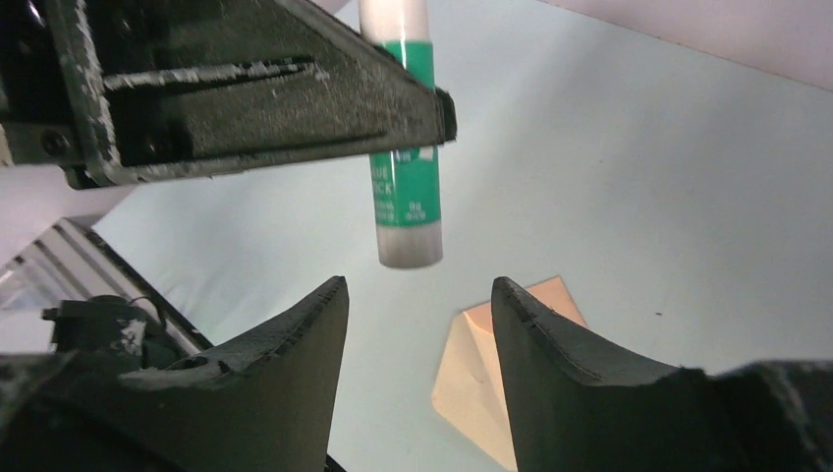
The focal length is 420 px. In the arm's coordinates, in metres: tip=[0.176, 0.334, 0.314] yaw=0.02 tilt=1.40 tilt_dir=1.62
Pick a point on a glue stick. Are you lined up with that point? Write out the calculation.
Glue stick: pixel (400, 235)
Going straight down, the gripper lands at: (418, 286)
Gap right in the picture ≈ 0.002 m
Gap up in the picture ≈ 0.000 m
Picture right, in the arm's axes = (cos(yaw), sin(yaw)) = (cos(0.02), sin(0.02)) = (1.000, 0.020)
Picture up, in the arm's axes = (-sin(yaw), cos(yaw)) = (-0.020, 1.000)
Move = gap right * picture right + gap up * picture up = 0.002 * (1.000, 0.020) + 0.000 * (-0.020, 1.000) = (0.002, 0.000) m
Goal = tip + move = (0.176, 0.334) + (0.002, 0.000) = (0.178, 0.334) m
Length of the move = sqrt(0.002^2 + 0.000^2) = 0.002 m
Lined up (within 0.02 m)? 0.002 < 0.02, so yes
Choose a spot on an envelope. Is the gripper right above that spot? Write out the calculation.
Envelope: pixel (467, 397)
Going straight down, the gripper lands at: (418, 286)
Gap right in the picture ≈ -0.006 m (as if seen from straight overhead; perspective puts the point's pixel right of the landing spot)
Gap up in the picture ≈ 0.008 m (as if seen from straight overhead; perspective puts the point's pixel below the landing spot)
Picture right, in the arm's axes = (cos(yaw), sin(yaw)) = (cos(0.02), sin(0.02)) = (1.000, 0.020)
Picture up, in the arm's axes = (-sin(yaw), cos(yaw)) = (-0.020, 1.000)
Move = gap right * picture right + gap up * picture up = -0.006 * (1.000, 0.020) + 0.008 * (-0.020, 1.000) = (-0.006, 0.008) m
Goal = tip + move = (0.176, 0.334) + (-0.006, 0.008) = (0.170, 0.342) m
Length of the move = sqrt((-0.006)^2 + 0.008^2) = 0.010 m
Lined up (within 0.02 m)? 0.010 < 0.02, so yes
